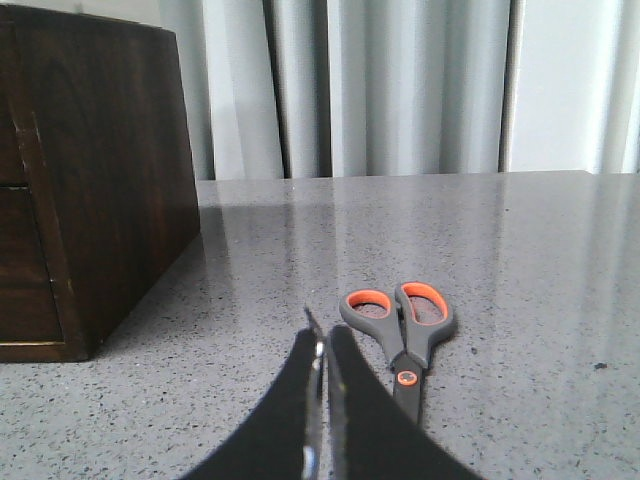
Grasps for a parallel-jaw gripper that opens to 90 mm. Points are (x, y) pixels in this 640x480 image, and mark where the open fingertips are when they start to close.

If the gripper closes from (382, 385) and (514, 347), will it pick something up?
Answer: No

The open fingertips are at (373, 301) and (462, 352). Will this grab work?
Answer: No

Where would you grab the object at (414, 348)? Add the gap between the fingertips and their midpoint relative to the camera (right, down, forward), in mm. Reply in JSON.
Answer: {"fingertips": [[358, 340], [463, 310]], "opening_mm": 83, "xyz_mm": [60, 64, 328]}

